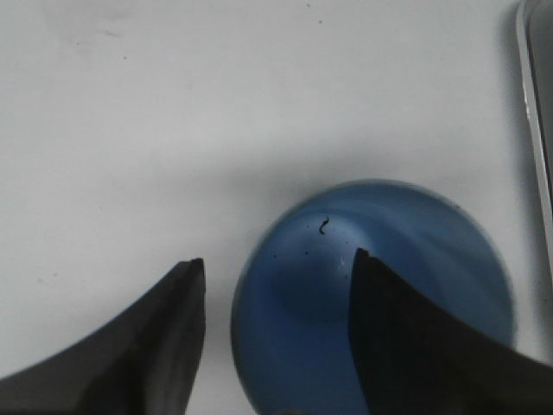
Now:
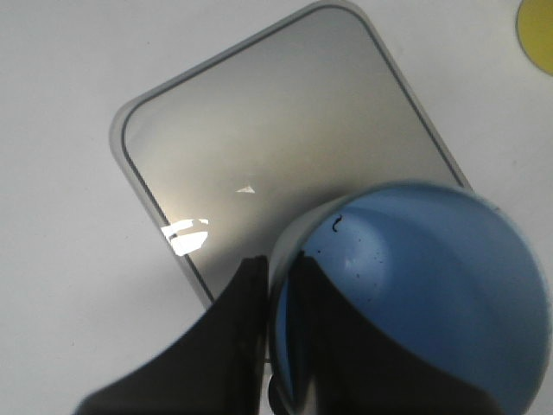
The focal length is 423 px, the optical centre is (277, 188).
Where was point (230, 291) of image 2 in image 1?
on the gripper
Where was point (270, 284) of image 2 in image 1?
on the gripper
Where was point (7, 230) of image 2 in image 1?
[349, 69]
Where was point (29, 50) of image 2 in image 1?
out of view
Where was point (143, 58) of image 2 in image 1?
out of view
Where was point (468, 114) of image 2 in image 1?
out of view
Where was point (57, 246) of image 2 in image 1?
[391, 108]
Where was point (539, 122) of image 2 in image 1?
out of view
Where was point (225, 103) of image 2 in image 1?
out of view
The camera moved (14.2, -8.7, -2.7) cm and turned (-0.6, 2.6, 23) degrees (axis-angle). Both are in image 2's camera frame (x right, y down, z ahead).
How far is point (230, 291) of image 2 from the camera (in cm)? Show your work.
Same point in image 1: it moves with the camera, so can't triangulate
Estimated depth: about 10.0 cm
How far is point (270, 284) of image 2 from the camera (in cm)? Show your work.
Same point in image 1: it moves with the camera, so can't triangulate
Estimated depth: about 11.4 cm
